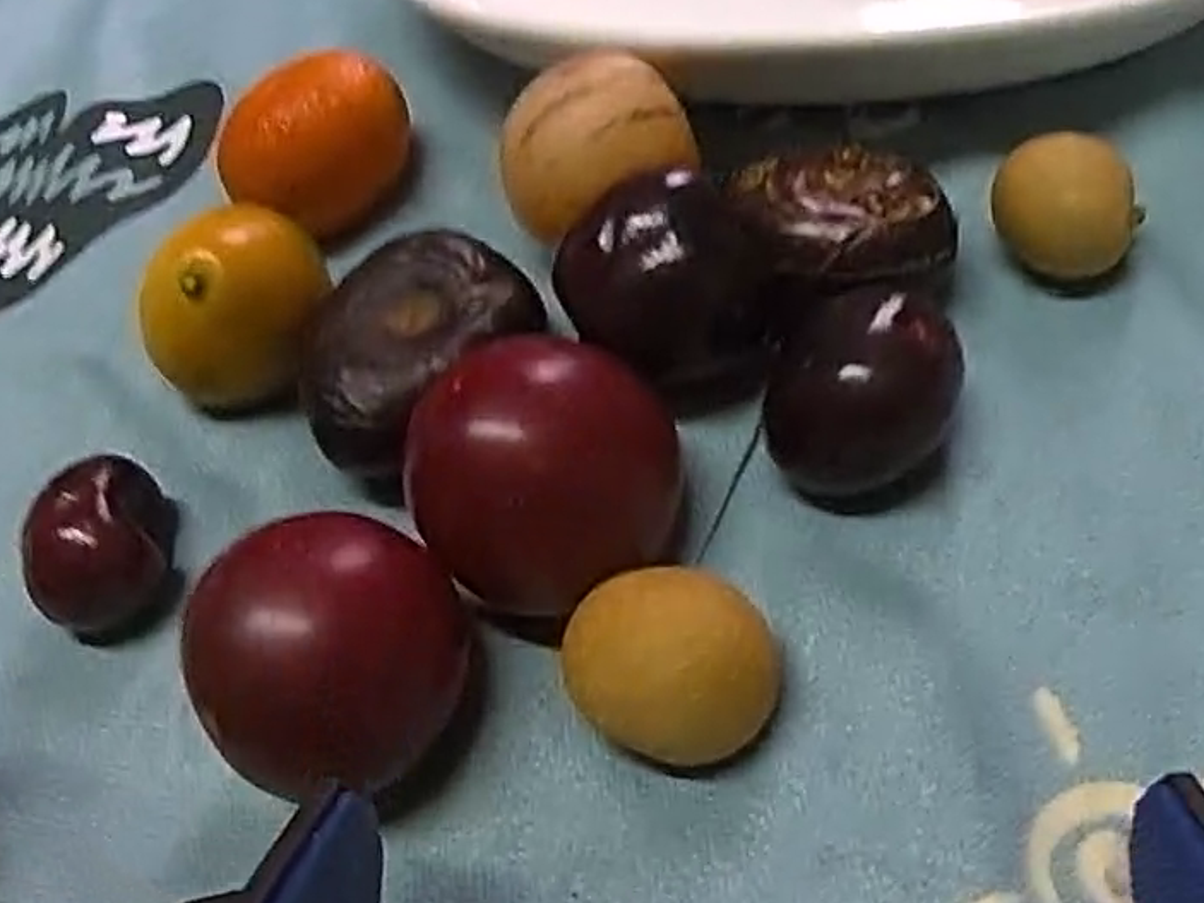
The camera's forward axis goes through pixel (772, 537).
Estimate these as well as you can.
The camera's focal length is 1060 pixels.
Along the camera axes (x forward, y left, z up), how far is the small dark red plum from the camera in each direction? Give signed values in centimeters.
(15.4, 11.3, -0.6)

